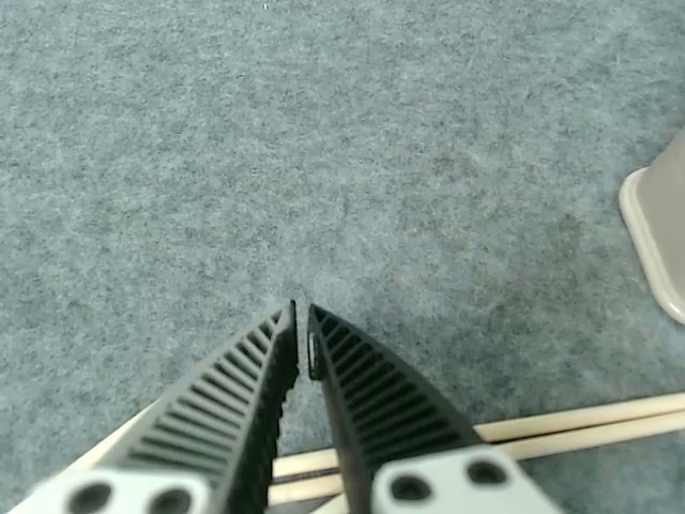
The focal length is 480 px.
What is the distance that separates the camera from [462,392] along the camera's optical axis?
0.172m

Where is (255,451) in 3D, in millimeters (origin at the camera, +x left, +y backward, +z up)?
(15, -84, -33)

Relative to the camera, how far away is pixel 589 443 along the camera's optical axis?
16.2cm

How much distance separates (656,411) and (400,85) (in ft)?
0.564

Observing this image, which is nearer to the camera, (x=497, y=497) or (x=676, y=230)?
(x=497, y=497)

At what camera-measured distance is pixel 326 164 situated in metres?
0.216

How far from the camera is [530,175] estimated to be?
209 mm

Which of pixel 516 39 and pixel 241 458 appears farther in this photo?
pixel 516 39

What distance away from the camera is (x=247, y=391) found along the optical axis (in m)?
0.096

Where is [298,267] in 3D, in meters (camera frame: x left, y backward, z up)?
(0.018, -0.195, -0.004)

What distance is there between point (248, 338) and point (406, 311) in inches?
3.38

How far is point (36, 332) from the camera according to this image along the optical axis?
18.8cm

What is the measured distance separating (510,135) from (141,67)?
0.606 ft

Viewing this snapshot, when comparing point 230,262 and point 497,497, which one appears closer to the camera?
point 497,497

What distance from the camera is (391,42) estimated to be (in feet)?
0.813

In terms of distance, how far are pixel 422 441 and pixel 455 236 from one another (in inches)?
5.06

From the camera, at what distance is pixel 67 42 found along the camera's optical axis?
258 millimetres

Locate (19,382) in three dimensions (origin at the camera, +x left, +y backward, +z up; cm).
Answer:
(12.0, -18.0, -4.6)

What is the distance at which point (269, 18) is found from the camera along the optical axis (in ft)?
0.851

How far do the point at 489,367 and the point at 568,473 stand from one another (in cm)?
4.1

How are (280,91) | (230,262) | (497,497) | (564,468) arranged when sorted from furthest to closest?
1. (280,91)
2. (230,262)
3. (564,468)
4. (497,497)

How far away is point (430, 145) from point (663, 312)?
0.113 metres

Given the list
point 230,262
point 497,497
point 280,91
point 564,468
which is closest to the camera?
point 497,497
